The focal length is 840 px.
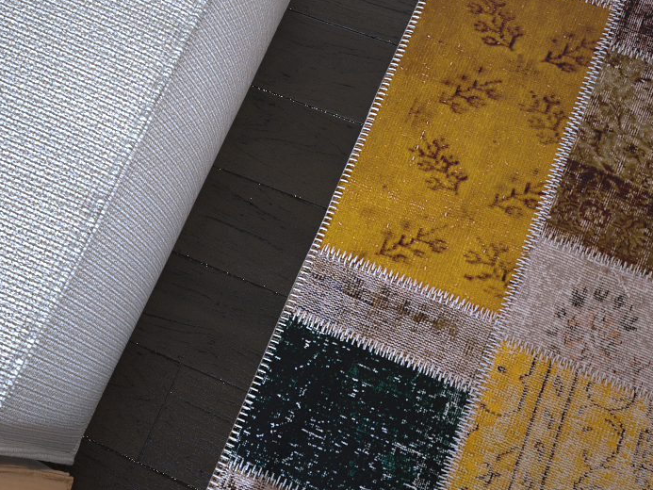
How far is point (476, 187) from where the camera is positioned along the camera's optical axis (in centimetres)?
127

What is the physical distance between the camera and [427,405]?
1.18m

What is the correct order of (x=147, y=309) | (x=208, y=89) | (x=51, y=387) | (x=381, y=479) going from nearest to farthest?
(x=51, y=387) < (x=208, y=89) < (x=381, y=479) < (x=147, y=309)

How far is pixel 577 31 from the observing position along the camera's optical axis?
4.42 feet

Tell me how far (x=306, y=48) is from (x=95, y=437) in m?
0.69

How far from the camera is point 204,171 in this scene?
1.16m

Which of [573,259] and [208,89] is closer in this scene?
[208,89]

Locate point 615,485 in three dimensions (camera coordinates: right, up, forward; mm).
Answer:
(384, -321, 1145)

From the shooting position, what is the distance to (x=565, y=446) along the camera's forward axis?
1161mm

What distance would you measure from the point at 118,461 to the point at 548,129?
0.81 metres

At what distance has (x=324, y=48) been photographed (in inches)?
53.4

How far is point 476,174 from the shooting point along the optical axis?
1.28 meters

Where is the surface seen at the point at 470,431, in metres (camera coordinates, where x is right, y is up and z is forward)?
(0.20, -0.26, 1.17)

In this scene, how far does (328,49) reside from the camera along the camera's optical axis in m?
1.36

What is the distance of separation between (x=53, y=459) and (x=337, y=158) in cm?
60

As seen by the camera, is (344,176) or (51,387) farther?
(344,176)

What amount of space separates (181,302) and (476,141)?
51 cm

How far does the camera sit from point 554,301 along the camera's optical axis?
48.1 inches

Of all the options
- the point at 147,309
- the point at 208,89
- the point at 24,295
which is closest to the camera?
the point at 24,295

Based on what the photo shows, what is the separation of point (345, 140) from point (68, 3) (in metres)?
0.50

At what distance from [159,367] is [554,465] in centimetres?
56

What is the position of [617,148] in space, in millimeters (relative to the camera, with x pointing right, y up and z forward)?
(436, 145, 1290)

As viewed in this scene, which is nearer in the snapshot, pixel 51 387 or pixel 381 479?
pixel 51 387
